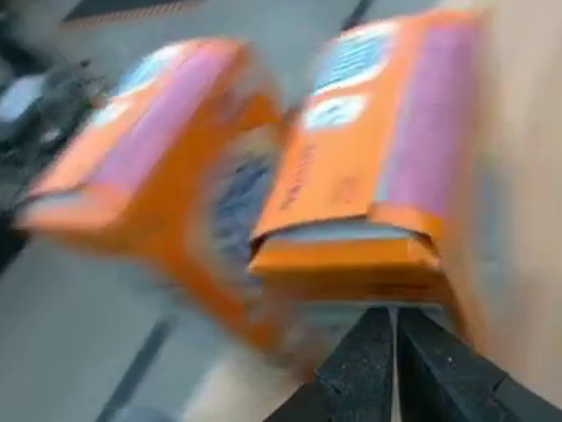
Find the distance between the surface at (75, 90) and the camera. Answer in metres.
2.962 m

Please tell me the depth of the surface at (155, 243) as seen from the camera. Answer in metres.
0.145 m

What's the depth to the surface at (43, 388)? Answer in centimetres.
171.0 cm

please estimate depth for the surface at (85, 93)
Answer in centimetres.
290.5 cm

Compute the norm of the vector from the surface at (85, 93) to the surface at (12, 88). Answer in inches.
18.6 in

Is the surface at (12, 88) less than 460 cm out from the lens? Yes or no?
Yes

